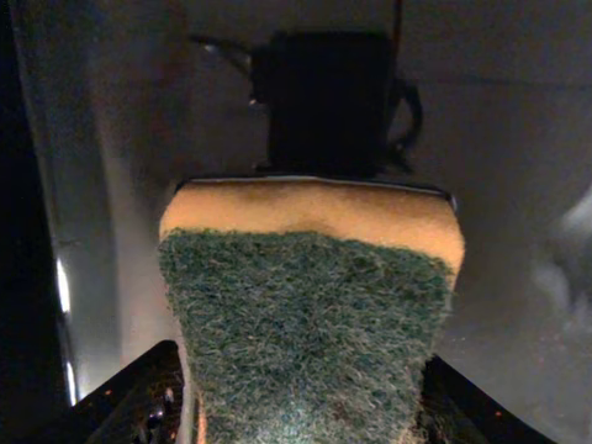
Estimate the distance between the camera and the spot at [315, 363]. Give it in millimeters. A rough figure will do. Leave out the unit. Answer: 79
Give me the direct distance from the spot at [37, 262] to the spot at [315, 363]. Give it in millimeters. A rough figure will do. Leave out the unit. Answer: 69
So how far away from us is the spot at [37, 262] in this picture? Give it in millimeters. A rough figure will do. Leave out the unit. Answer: 93
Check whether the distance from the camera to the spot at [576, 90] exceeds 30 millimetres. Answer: Yes.
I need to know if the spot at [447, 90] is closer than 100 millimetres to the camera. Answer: Yes.
